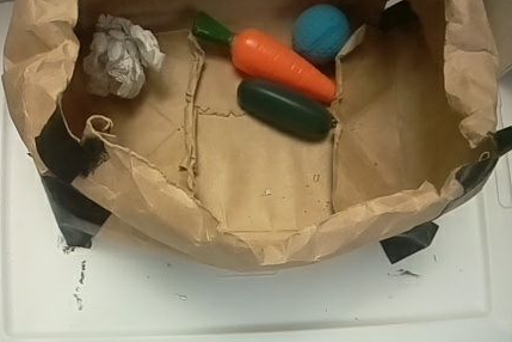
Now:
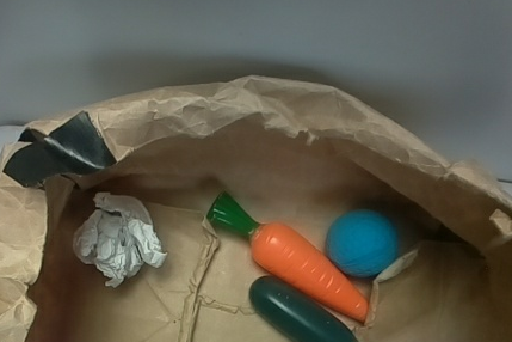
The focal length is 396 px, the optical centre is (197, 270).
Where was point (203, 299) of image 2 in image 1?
[199, 108]
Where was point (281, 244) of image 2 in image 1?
[255, 43]
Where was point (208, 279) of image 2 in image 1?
[200, 91]
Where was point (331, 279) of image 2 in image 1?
[300, 67]
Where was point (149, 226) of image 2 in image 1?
[148, 32]
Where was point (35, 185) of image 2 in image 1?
out of view
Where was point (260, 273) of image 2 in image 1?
[242, 78]
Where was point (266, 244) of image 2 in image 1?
[243, 45]
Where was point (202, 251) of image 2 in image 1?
[192, 67]
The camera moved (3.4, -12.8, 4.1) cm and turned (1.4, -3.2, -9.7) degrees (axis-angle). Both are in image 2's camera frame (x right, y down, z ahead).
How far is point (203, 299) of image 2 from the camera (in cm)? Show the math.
Same point in image 1: (199, 108)
Lens distortion: small
Corrected for the turn = (199, 108) rotated by (-1.4, 3.2, 9.7) degrees = (247, 123)
Disparity in y = 123 - 299 = -176 px
Pixels from centre = 123 - 270 = -147 px
Depth = (focal length * move down - pixels from centre * move ahead) / disparity = (396 * (-12.8) - (-147) * 4.1) / (-176) = (-5068.8 - (-602.7)) / (-176) = -4466.1 / (-176) = 25.4 cm
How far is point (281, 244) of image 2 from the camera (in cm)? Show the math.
Same point in image 1: (255, 43)
Lens distortion: too large to triangulate
Depth by eye ~ 23.2 cm
